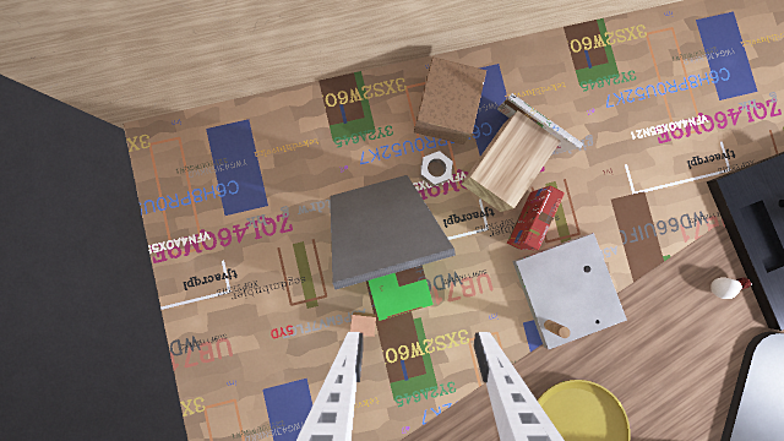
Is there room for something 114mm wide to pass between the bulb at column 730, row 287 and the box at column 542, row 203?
Yes.
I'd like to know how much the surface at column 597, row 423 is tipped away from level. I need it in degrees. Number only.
0
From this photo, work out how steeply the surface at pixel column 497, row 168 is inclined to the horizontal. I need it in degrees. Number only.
0
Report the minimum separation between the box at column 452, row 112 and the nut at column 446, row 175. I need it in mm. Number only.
22
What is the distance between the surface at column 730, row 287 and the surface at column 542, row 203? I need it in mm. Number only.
278
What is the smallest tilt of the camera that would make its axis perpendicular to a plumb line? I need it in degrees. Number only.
86
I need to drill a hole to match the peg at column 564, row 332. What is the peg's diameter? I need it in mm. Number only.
14
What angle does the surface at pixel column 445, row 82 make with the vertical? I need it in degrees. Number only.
90
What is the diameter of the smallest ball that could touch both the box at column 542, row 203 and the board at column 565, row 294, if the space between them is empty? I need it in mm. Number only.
11
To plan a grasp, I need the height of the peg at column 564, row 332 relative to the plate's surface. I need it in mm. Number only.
40
